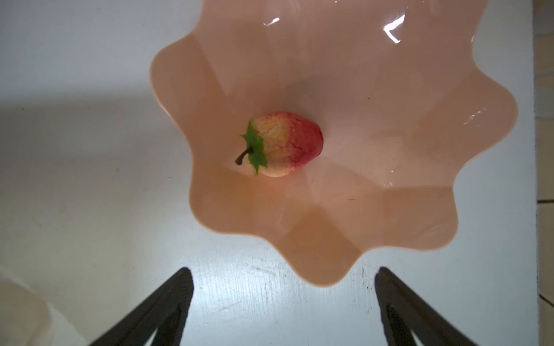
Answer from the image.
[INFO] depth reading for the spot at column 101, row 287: 8.1 inches
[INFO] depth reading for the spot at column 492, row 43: 8.0 inches
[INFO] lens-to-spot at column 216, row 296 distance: 8.2 inches
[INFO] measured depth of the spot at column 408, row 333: 2.5 inches
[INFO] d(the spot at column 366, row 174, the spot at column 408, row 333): 5.5 inches
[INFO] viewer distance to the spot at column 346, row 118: 7.7 inches
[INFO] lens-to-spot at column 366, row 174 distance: 7.5 inches
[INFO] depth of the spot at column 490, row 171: 8.3 inches
